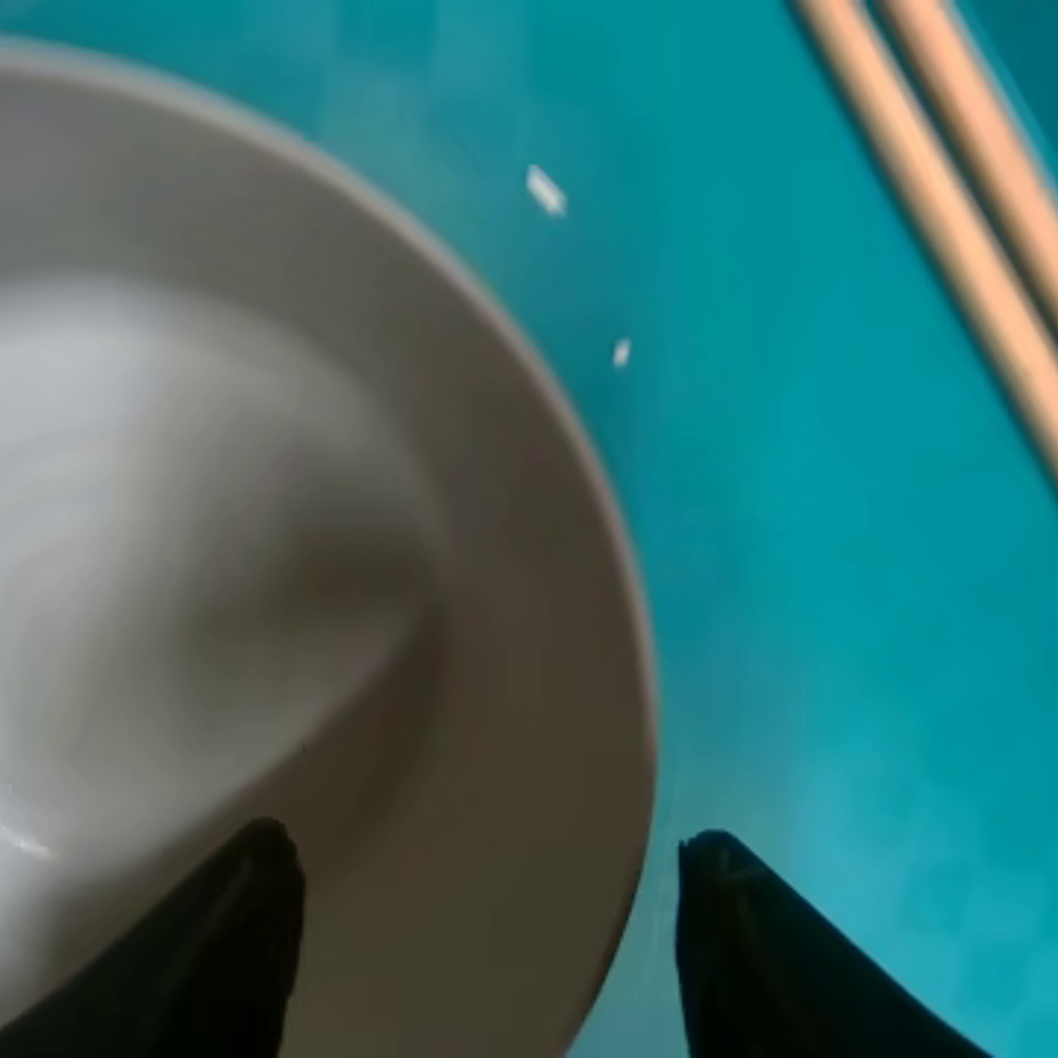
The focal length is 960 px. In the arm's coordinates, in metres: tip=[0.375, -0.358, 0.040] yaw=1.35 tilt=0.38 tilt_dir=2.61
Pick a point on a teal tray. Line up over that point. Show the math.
Teal tray: pixel (924, 733)
Going straight down, the gripper lands at: (459, 773)
Gap right in the picture ≈ 0.073 m
Gap up in the picture ≈ -0.001 m
Picture right, in the arm's axes = (cos(yaw), sin(yaw)) = (cos(1.35), sin(1.35)) = (0.219, 0.976)
Picture up, in the arm's axes = (-sin(yaw), cos(yaw)) = (-0.976, 0.219)
Move = gap right × picture right + gap up × picture up = 0.073 × (0.219, 0.976) + (-0.001) × (-0.976, 0.219) = (0.017, 0.071) m
New position = tip + move = (0.375, -0.358) + (0.017, 0.071) = (0.392, -0.287) m
Distance to move = √(0.017² + 0.071²) = 0.073 m
Lined up before moving (within 0.02 m)? 0.073 ≥ 0.02, so no
